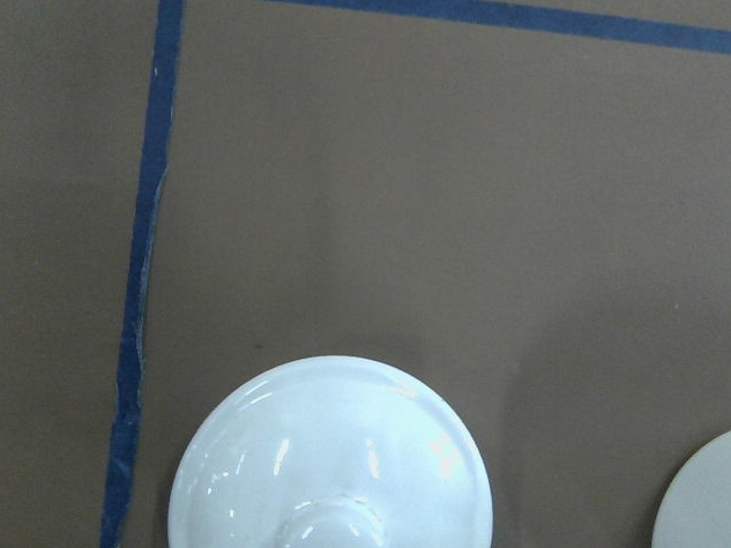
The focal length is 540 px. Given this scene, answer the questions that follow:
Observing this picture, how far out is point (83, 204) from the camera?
7.54 inches

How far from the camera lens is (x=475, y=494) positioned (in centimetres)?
18.2

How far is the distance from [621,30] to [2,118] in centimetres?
23.2

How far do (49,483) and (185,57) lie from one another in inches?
6.22

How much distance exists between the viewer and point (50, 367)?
7.35 inches

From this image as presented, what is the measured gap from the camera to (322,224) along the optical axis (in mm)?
195

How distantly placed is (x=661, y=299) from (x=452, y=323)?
80 mm

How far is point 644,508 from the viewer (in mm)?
194

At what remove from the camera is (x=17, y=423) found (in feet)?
0.61

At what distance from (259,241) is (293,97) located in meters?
0.06

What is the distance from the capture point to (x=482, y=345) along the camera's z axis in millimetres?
195

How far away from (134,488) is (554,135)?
197 mm

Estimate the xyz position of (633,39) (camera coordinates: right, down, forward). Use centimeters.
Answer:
(10.3, -9.0, 20.6)

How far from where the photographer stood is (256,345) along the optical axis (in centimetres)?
19.0

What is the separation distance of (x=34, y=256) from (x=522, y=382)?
179 millimetres

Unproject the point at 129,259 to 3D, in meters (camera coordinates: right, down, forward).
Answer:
(-0.083, -0.005, 0.191)

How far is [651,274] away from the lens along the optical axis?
0.657ft

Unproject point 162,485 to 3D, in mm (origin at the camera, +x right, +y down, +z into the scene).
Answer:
(-70, 73, 186)
